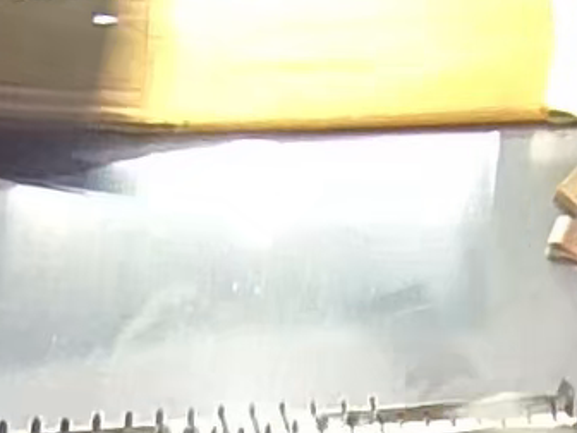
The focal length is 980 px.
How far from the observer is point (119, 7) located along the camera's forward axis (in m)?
0.64

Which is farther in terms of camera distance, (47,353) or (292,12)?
(292,12)

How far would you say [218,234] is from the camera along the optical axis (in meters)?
0.59

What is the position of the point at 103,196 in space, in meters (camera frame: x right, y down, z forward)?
(-0.111, -0.012, 0.610)

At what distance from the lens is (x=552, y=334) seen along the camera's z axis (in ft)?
1.78

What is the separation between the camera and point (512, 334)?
54.4 cm

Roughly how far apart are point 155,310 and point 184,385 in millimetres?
56

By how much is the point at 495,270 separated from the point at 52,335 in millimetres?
254

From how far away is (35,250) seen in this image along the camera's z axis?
592 millimetres

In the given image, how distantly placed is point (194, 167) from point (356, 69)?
0.13 meters

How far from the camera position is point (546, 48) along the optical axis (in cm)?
62.0

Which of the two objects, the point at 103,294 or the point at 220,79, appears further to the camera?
the point at 220,79

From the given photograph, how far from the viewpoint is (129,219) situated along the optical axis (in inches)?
23.70

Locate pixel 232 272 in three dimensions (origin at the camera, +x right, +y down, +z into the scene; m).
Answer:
(-0.032, 0.033, 0.579)

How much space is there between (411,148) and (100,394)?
248mm

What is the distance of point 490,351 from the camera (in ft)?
1.77

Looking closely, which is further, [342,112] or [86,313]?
[342,112]

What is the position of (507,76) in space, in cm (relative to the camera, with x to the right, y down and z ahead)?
(14.2, -9.1, 62.8)

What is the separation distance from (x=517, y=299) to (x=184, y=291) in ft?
0.63

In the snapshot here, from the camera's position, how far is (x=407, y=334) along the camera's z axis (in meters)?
0.55

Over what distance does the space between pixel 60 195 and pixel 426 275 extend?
226 mm
